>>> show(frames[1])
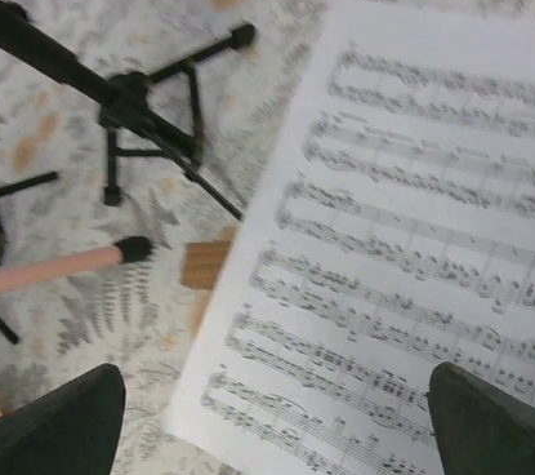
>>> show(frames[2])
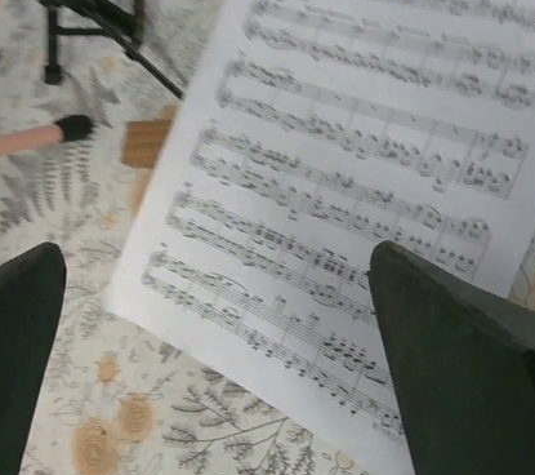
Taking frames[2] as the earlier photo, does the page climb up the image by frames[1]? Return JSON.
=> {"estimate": "no"}
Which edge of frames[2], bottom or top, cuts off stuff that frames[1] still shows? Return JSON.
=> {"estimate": "top"}
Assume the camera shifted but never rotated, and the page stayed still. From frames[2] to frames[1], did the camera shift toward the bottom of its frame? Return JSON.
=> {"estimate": "no"}
